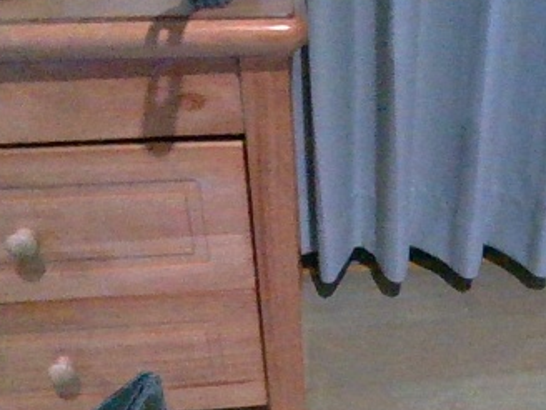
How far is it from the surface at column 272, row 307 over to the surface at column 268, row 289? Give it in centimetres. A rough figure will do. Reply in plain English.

Measured point to point, the surface at column 272, row 307 and the surface at column 268, row 289 are 2 cm apart.

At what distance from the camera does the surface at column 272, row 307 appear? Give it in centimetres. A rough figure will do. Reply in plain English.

From the viewpoint of this photo, the surface at column 272, row 307 is 62 cm away.

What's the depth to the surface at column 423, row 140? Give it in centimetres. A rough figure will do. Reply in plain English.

The surface at column 423, row 140 has a depth from the camera of 92 cm.

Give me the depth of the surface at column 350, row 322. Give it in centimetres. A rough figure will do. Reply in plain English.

The surface at column 350, row 322 sits 100 cm from the camera.

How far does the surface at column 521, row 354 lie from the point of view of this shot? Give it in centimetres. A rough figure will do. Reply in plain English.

From where the picture was taken, the surface at column 521, row 354 is about 90 cm away.

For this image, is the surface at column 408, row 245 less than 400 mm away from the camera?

no

